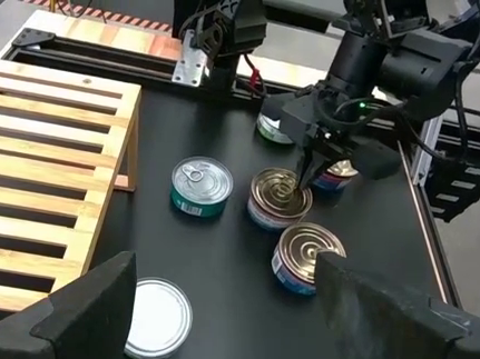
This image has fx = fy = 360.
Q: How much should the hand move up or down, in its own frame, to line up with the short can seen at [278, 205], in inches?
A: down 4.5 in
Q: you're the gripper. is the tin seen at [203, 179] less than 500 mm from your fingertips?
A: yes
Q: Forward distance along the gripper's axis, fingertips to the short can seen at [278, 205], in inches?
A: 14.3 in
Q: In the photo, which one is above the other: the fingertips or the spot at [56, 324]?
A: the fingertips
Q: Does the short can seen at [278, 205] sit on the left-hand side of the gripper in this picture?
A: no
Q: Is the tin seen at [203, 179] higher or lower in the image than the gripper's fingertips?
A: higher
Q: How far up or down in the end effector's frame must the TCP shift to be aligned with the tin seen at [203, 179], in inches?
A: down 3.3 in
